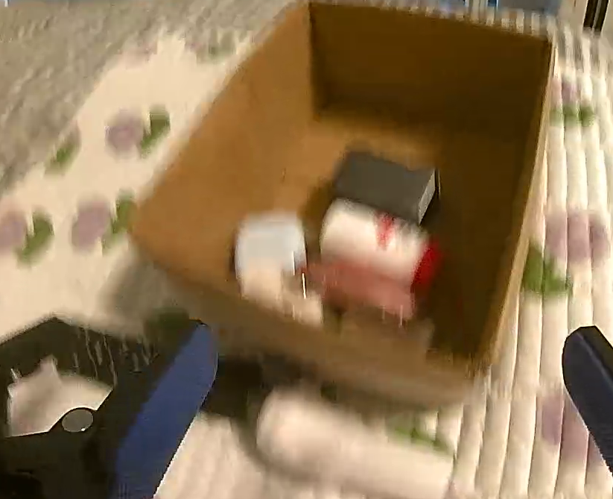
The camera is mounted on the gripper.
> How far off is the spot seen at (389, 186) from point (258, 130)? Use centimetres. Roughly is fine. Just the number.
10
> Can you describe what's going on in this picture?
An open cardboard box holding a few small items, including a dark grey block and a white and red cylinder, sits on a pale quilted cloth with a purple and green pattern. A gripper with dark blue fingertips reaches in from the bottom of the view, and a whitish, rounded object lies in front of the box. The picture is rather blurry, as if the camera was moving.
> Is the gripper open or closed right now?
Open
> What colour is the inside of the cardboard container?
Brown
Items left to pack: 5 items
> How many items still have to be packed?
There are 5 items left to pack.
